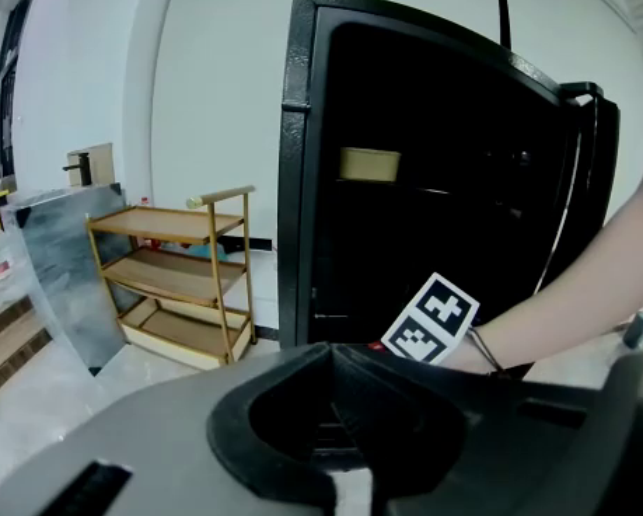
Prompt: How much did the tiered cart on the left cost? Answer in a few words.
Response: Can't tell from the photo.

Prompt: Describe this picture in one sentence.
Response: A person's arm reaches in beside a card with black-and-white marker patterns, in front of an open black cabinet or fridge, with a tiered shelf cart standing against a pale wall to the left.

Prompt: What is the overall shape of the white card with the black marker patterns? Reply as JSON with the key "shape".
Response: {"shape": "rectangle"}

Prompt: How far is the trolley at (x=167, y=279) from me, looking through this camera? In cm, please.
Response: Roughly 77.2cm

